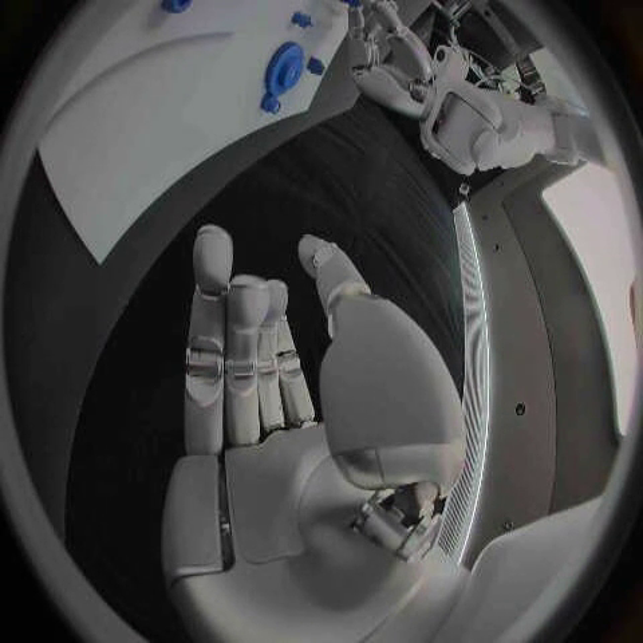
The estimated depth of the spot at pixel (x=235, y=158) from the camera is 20.8cm.
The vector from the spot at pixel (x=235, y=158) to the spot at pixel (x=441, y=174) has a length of 306.1cm.
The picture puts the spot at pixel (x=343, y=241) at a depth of 80.5cm.
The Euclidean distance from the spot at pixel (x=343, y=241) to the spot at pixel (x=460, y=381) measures 110.9cm.
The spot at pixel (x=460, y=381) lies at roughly 100.9cm from the camera.
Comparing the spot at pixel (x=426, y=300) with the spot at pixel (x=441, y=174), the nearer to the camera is the spot at pixel (x=426, y=300).
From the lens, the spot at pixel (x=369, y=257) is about 85.8cm away.
